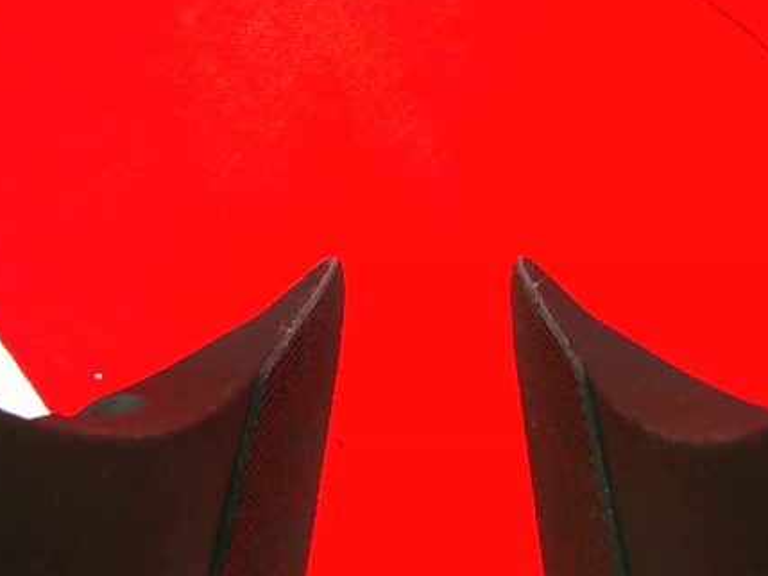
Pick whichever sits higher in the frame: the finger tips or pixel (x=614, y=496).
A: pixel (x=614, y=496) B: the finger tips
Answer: B
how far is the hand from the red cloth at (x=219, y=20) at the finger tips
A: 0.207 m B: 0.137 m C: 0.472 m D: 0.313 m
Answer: B
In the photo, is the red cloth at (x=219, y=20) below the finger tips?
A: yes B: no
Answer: B
